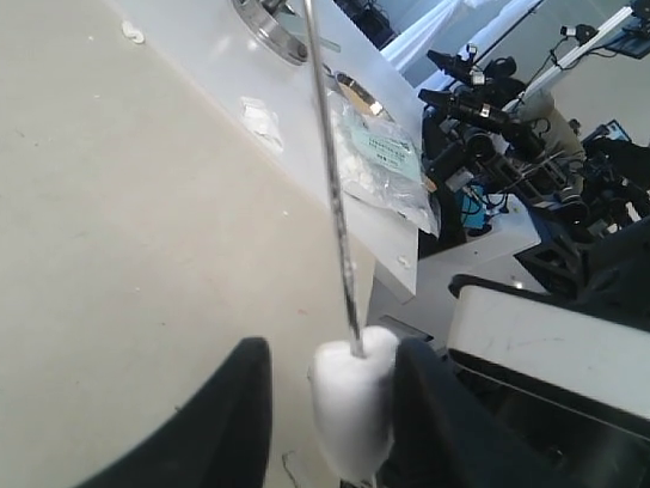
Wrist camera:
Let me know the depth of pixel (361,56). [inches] about 69.5 in
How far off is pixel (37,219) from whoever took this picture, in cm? about 43.4 cm
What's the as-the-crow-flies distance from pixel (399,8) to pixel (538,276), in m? about 4.368 m
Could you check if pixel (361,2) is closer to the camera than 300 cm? no
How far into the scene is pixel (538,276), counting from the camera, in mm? about 1588 mm
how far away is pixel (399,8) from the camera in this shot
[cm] about 533.6 cm
